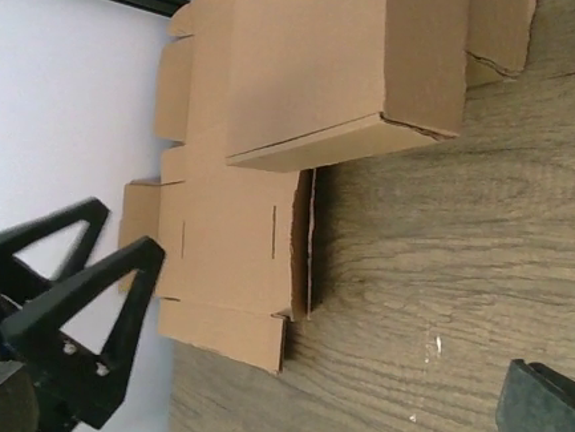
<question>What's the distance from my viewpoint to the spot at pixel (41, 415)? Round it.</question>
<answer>around 0.23 m</answer>
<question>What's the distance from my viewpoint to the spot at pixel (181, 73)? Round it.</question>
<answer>around 0.82 m</answer>
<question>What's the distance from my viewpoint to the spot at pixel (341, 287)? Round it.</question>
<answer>around 0.49 m</answer>
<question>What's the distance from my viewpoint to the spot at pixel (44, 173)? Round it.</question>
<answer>around 0.76 m</answer>
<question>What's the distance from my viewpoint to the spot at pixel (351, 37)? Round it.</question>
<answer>around 0.31 m</answer>
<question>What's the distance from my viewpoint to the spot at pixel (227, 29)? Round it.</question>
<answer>around 0.72 m</answer>
